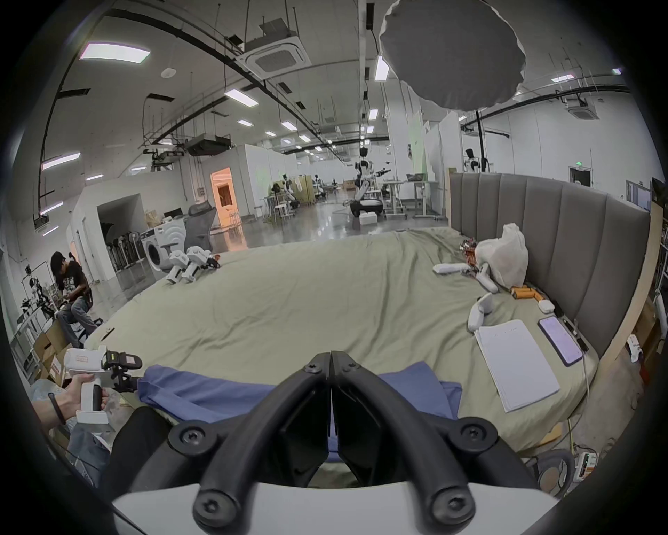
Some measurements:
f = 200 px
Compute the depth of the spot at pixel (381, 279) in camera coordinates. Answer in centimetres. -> 66
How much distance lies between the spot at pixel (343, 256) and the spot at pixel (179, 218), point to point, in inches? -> 113
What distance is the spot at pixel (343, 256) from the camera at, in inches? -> 36
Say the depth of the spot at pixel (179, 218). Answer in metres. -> 2.34
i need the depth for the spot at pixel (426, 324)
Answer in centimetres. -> 43
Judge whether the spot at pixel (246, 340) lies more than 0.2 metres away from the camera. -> Yes.
